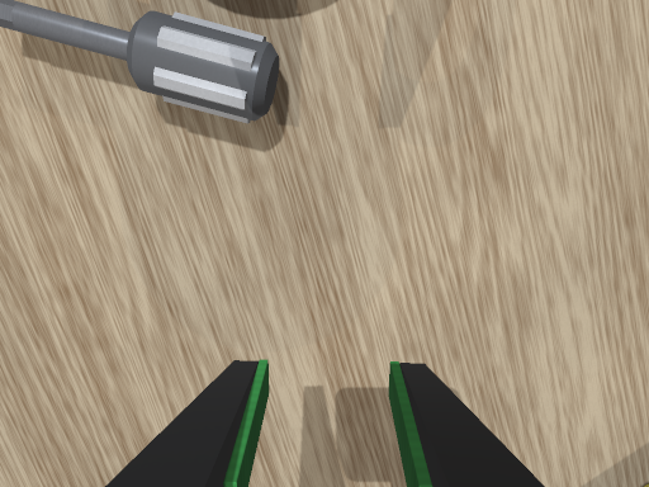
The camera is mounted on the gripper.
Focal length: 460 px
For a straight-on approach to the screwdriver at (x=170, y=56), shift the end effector 47 millimeters to the left and 71 millimeters up.
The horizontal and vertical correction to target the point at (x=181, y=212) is 55 millimeters to the left and 20 millimeters up.
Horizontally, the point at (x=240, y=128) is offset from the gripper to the left.
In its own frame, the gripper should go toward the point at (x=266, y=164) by 23 millimeters to the left and 38 millimeters up.
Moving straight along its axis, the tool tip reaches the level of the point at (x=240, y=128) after 78 millimeters.
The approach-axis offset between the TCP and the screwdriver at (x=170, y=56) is 54 millimeters.
